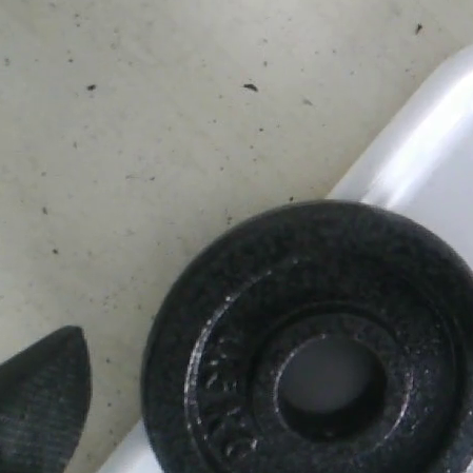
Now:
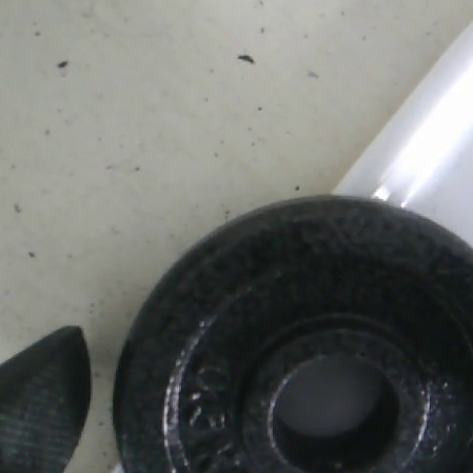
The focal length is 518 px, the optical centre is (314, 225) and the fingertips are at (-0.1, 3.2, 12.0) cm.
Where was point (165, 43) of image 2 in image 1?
[182, 72]
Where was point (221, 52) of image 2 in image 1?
[230, 81]
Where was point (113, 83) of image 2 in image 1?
[135, 105]
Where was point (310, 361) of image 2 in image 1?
[315, 339]
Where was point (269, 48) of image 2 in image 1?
[270, 79]
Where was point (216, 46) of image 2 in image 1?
[225, 76]
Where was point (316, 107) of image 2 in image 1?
[310, 130]
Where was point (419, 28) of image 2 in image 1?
[399, 66]
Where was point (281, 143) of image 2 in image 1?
[279, 160]
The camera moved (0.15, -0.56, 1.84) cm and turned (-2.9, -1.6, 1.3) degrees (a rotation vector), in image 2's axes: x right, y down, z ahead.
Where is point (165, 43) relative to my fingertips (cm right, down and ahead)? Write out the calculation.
Same point in image 1: (182, 72)
Lens distortion: small
With the camera's turn undone = (182, 72) rotated by (2.9, 1.6, -1.3) degrees = (192, 47)
Parallax in x = 192 - 165 = 27 px
Pixels from centre = 192 - 314 = -122 px
Depth = (focal length · move right - pixels from centre · move ahead) / parallax = (518 · 0.15 - (-122) · 1.84) / 27 = (77.7 - (-224.48)) / 27 = 302.18 / 27 = 11.2 cm
Right of the camera = (x - centre x) · depth / focal length = (165 - 314) · 11.2 / 518 = -3.2 cm
Down from the camera = (y - centre y) · depth / focal length = (43 - 225) · 11.2 / 518 = -3.9 cm
From the fingertips = (right, down, depth) - fingertips = (-3.2, -3.9, 11.2) - (-0.1, 3.2, 12.0) = (-3.1, -7.1, -0.8) cm
Between the fingers? no
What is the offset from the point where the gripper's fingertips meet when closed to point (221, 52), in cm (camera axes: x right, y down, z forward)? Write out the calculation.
Same point in image 1: (230, 81)
Lens distortion: small
With the camera's turn undone = (230, 81) rotated by (2.9, 1.6, -1.3) degrees = (240, 55)
Parallax in x = 240 - 221 = 19 px
Pixels from centre = 240 - 314 = -74 px
Depth = (focal length · move right - pixels from centre · move ahead) / parallax = (518 · 0.15 - (-74) · 1.84) / 19 = (77.7 - (-136.16)) / 19 = 213.86 / 19 = 11.3 cm
Right of the camera = (x - centre x) · depth / focal length = (221 - 314) · 11.3 / 518 = -2.0 cm
Down from the camera = (y - centre y) · depth / focal length = (52 - 225) · 11.3 / 518 = -3.8 cm
From the fingertips = (right, down, depth) - fingertips = (-2.0, -3.8, 11.3) - (-0.1, 3.2, 12.0) = (-1.9, -7.0, -0.7) cm
Between the fingers? no
